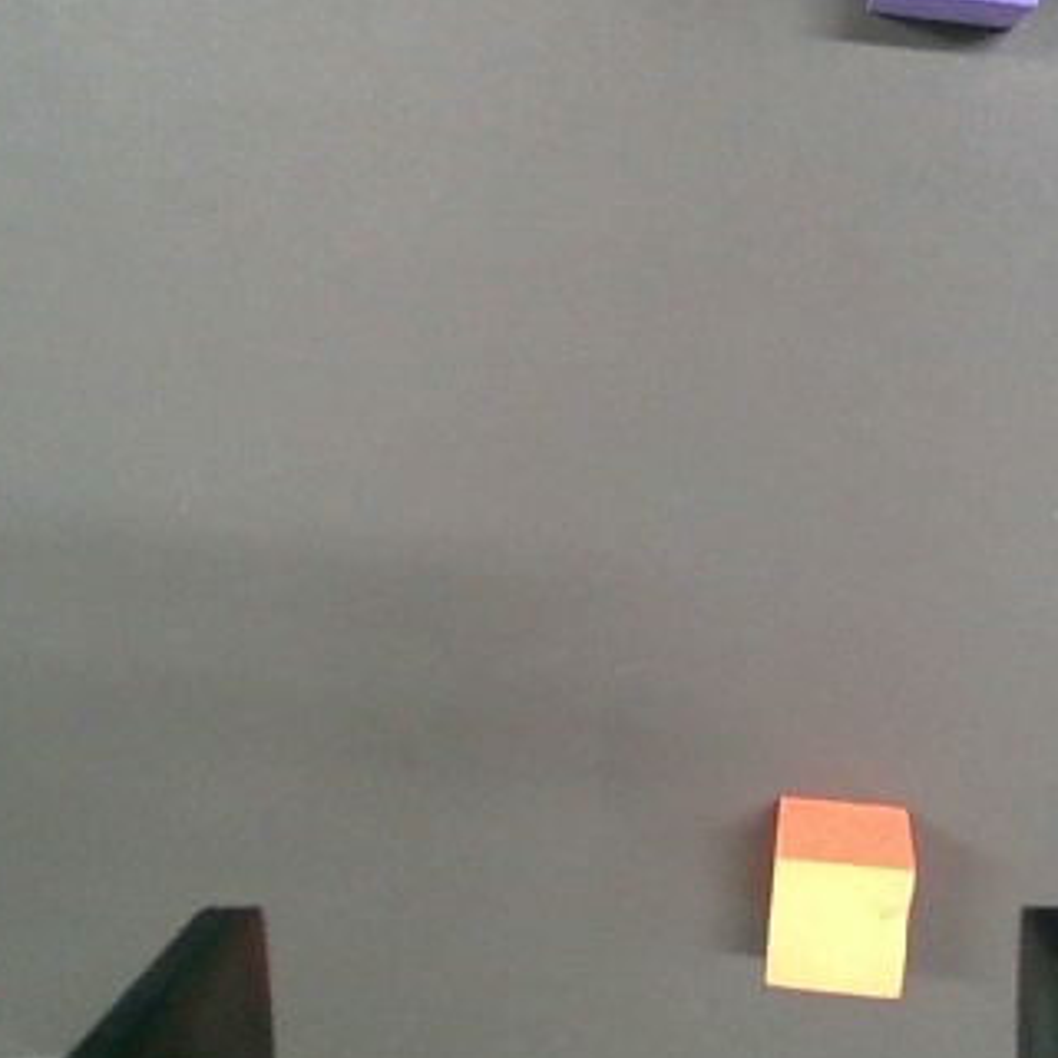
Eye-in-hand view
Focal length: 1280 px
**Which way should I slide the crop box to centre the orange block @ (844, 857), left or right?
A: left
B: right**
B

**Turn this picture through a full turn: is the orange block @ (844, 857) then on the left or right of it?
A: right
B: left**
A

